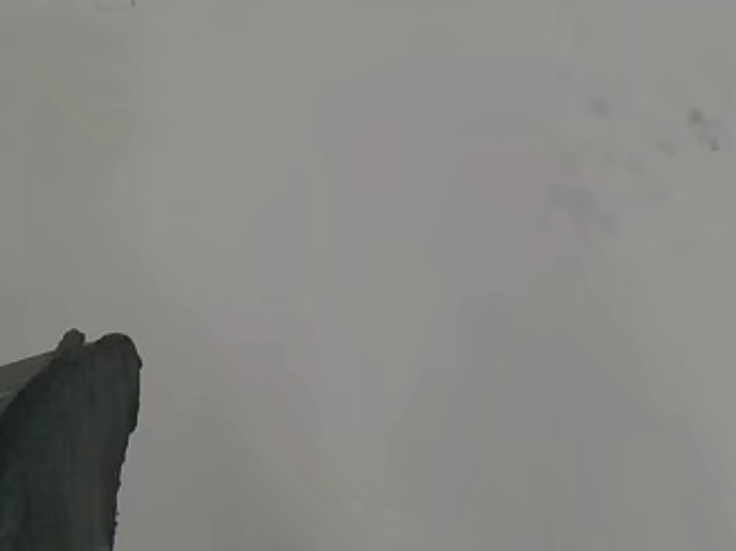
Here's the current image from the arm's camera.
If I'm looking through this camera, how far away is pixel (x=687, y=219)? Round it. 24 centimeters
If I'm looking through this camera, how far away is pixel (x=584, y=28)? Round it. 27 centimeters
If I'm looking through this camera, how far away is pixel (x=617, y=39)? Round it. 27 centimeters
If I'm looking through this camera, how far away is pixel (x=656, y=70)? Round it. 27 centimeters
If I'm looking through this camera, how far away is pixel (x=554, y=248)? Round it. 22 centimeters
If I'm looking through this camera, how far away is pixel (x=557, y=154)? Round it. 24 centimeters
